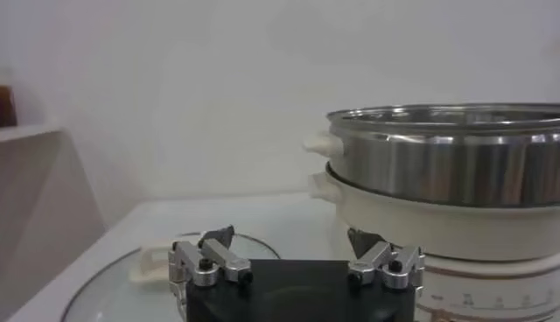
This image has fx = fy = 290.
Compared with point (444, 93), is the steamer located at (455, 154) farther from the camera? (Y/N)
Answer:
N
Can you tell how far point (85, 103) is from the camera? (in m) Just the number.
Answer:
0.662
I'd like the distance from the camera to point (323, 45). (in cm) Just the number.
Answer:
64.4
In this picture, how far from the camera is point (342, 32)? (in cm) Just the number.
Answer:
63.8
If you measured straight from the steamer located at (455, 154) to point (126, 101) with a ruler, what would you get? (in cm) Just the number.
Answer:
67.2
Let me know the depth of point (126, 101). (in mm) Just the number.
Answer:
665
